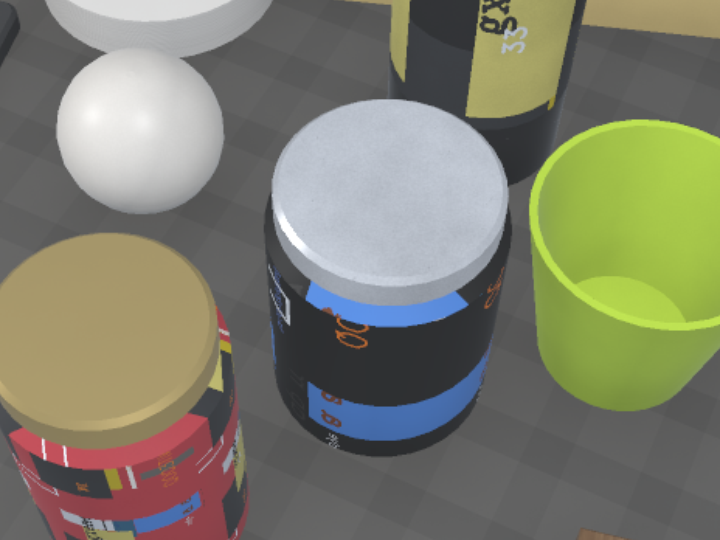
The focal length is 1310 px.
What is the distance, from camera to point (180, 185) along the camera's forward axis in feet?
1.700

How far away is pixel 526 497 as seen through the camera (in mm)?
481

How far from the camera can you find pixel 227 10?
0.593 meters

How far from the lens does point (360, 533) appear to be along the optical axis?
1.549ft

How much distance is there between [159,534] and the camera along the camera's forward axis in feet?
1.347

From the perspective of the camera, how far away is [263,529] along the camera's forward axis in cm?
47.2

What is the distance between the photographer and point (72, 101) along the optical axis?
0.512 metres

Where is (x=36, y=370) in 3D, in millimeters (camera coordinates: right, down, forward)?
(-90, 28, 362)

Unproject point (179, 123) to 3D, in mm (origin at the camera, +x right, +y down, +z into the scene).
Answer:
(-70, -56, 507)

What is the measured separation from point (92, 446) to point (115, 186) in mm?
172

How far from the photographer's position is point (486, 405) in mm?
503

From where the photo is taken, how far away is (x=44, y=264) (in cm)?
38.3

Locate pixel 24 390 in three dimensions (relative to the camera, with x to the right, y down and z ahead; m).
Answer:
(-0.092, 0.033, 0.359)
